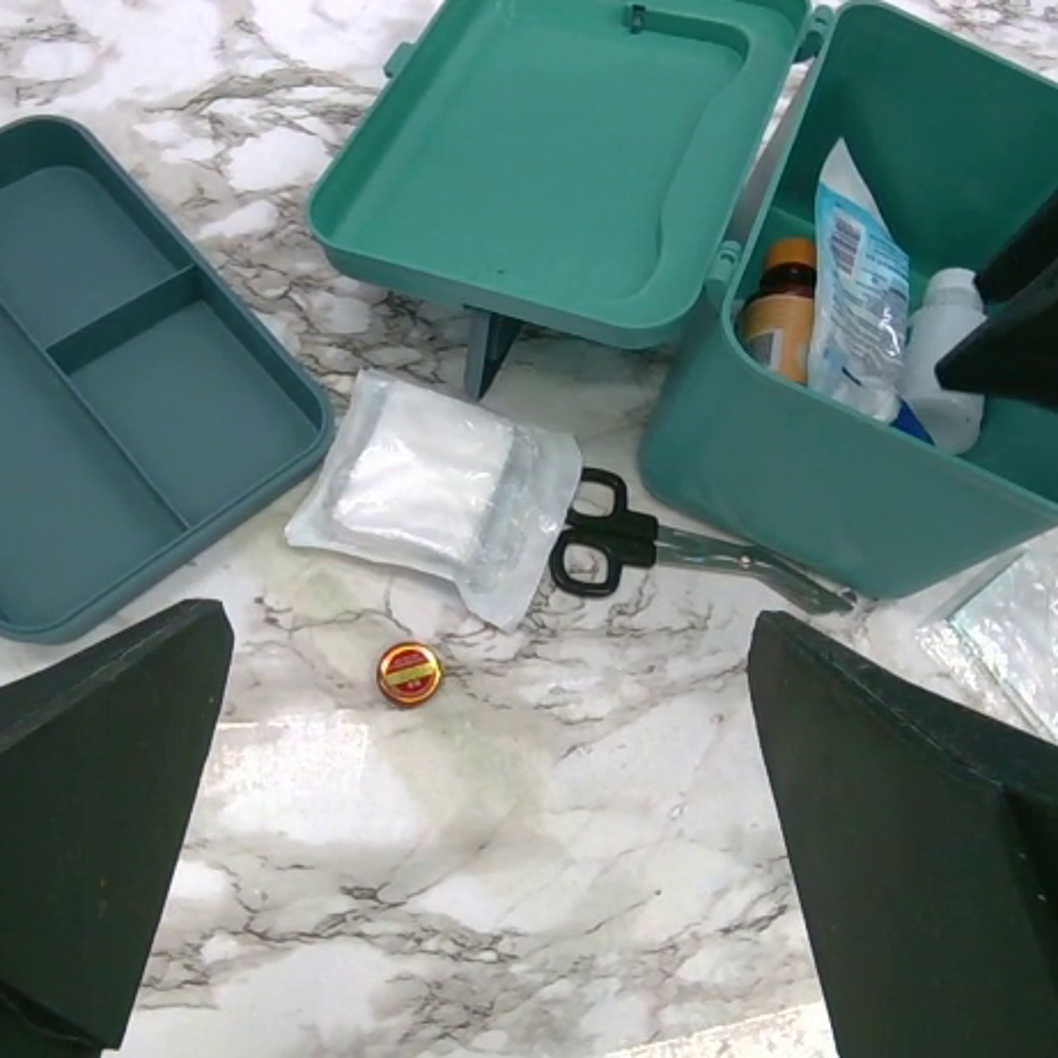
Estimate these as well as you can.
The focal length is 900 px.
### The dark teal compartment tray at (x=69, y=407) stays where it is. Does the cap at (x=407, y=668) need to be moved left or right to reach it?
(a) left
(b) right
(a) left

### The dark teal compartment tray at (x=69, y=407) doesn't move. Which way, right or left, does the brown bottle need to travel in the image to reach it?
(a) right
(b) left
(b) left

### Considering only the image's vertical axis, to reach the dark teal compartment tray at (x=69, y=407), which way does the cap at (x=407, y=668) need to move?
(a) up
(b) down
(a) up

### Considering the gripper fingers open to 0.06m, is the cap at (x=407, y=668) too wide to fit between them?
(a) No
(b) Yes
(a) No

